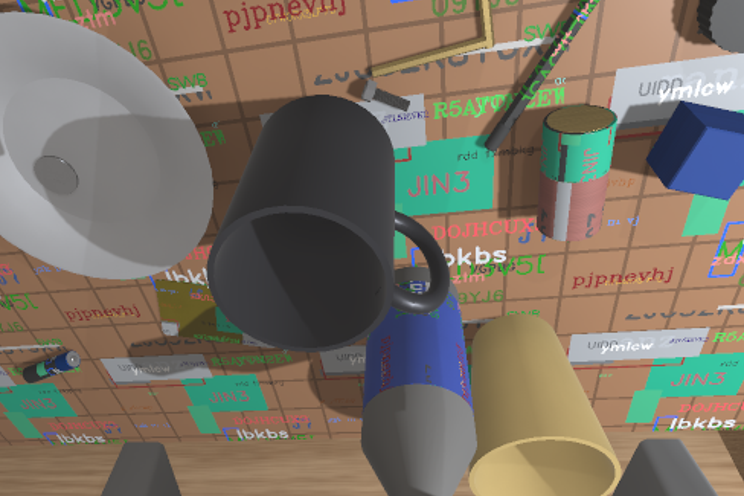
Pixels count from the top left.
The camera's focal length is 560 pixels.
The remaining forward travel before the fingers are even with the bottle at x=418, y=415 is 0.11 meters.
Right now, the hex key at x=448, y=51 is 0.22 meters from the gripper tips.
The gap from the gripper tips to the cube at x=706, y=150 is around 0.24 meters.
